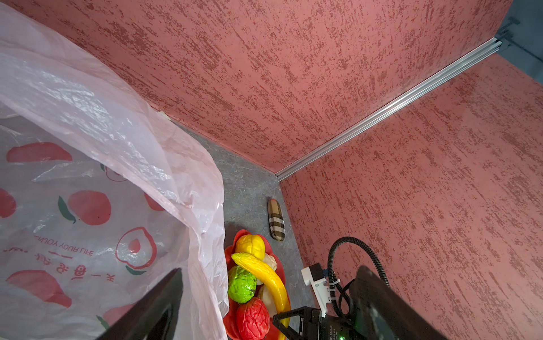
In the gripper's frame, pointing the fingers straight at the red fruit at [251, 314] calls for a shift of 0.036m to the left and 0.338m down.
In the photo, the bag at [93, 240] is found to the left of the gripper.
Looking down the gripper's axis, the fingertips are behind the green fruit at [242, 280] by 0.202m.
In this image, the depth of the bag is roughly 0.283m.
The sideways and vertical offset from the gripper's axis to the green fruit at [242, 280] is 0.058m to the left and 0.296m down.
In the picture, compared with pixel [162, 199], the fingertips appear lower.
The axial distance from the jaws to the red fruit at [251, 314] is 0.160m.
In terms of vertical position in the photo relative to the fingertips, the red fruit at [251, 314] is further down.
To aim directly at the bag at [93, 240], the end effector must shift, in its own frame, down.
